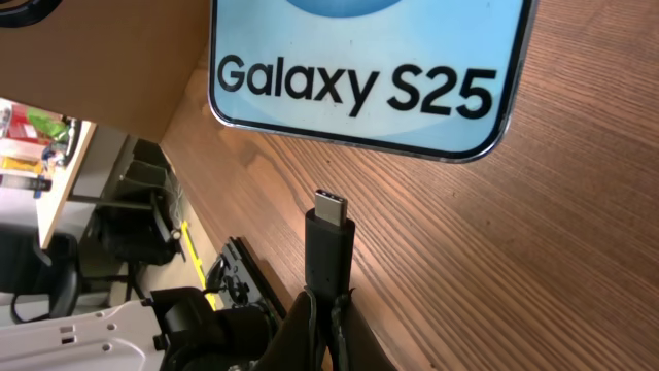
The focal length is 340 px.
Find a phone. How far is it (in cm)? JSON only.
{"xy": [385, 75], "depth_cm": 6.7}
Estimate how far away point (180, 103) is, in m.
0.736
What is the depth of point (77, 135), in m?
1.607
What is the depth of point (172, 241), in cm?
219.1
